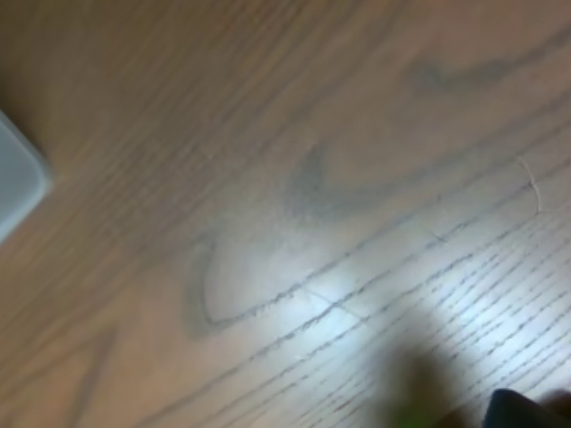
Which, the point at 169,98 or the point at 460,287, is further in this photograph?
the point at 460,287

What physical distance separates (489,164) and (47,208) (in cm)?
22.3

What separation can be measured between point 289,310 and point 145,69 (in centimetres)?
14.5

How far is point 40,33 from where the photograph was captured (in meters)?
0.26

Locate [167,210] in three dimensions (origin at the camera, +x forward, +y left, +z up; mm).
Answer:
(286, 62, 2)

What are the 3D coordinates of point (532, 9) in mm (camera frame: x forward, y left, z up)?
(251, -102, 86)

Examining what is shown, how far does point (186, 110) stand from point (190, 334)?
0.12m

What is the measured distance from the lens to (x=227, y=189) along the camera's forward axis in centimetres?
28.1

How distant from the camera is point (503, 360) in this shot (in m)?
0.31

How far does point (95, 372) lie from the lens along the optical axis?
32.2 centimetres

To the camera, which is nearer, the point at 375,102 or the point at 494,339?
the point at 375,102

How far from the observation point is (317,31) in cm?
25.5

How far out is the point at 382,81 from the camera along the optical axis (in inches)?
10.32

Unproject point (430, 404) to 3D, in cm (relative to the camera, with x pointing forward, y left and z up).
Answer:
(31.9, -7.9, -10.6)

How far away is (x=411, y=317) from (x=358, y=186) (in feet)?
0.25

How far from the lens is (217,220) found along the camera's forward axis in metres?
0.29

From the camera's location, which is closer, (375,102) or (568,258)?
(375,102)

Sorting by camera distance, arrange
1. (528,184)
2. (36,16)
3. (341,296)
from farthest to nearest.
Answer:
(341,296) → (528,184) → (36,16)

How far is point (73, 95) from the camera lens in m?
0.27

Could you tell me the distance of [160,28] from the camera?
0.26m

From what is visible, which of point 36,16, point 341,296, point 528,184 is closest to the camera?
point 36,16

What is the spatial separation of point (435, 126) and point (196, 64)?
11.4 cm

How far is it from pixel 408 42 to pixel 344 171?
0.209ft
